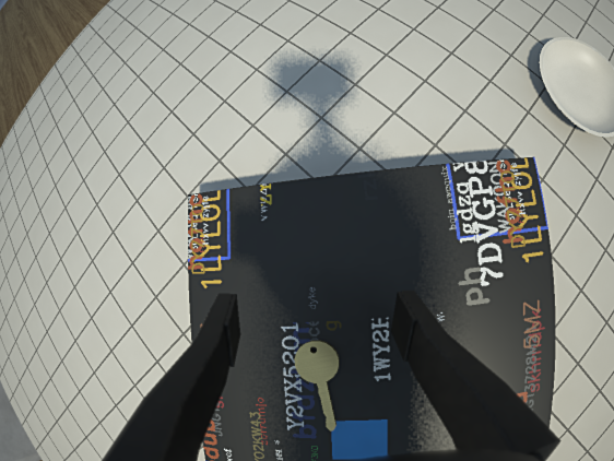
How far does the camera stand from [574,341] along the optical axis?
17.0 cm

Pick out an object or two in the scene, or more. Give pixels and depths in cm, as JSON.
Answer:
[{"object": "bowl", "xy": [585, 86], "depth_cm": 18.5}, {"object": "key", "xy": [319, 373], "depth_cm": 17.6}, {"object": "box", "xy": [345, 296], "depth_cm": 18.3}]

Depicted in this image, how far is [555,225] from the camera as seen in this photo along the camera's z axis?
0.185 m

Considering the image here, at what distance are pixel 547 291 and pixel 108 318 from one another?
1.076ft

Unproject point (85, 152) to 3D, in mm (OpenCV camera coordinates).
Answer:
(-226, -78, 281)

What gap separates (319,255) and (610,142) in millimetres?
248

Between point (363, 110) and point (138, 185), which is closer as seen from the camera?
point (363, 110)

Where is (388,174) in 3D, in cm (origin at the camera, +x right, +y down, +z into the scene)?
(4.7, -3.2, 18.7)

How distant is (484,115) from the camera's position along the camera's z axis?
0.205 meters

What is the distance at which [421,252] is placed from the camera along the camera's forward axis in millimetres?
177

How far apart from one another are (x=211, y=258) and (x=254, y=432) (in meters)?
0.115

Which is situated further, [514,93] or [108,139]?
[108,139]

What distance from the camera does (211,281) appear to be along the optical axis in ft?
0.659

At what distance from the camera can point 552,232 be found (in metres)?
0.185

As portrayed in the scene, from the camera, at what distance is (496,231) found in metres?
0.169

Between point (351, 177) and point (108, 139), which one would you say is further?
point (108, 139)

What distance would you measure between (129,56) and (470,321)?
1.279ft

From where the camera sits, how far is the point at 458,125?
209mm
